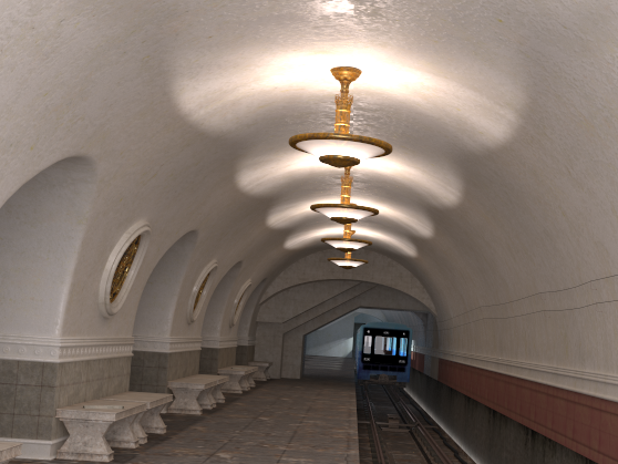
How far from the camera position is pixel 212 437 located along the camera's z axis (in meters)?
12.8

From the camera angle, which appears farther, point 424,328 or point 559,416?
point 424,328

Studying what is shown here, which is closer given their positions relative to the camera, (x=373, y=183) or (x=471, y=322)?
(x=373, y=183)

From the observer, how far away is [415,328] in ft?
129

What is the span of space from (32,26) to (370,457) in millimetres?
15201

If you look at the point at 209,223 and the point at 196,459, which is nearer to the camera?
the point at 196,459

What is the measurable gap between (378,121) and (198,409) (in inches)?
260

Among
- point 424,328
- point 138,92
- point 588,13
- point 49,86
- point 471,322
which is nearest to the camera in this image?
point 588,13

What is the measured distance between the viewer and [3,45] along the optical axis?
20.4ft

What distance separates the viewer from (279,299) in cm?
2954

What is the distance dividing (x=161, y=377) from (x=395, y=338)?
24.9m

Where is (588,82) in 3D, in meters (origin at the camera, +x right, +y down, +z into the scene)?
(2.03, -1.09, 7.06)

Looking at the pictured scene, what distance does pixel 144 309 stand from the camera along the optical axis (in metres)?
16.1

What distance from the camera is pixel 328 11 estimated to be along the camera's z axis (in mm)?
7908

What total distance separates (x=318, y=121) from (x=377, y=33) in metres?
3.54

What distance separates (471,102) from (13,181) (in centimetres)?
427

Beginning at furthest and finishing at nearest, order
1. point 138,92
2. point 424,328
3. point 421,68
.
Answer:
point 424,328 > point 421,68 > point 138,92

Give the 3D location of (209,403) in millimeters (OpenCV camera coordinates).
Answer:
(-1731, 3013, 17295)

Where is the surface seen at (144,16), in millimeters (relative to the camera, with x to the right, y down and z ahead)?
(-1158, -1527, 7130)

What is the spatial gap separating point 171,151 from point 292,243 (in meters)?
13.6

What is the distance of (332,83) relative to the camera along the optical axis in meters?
10.1

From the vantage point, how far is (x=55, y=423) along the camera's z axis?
33.3ft

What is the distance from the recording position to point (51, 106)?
7.46 m
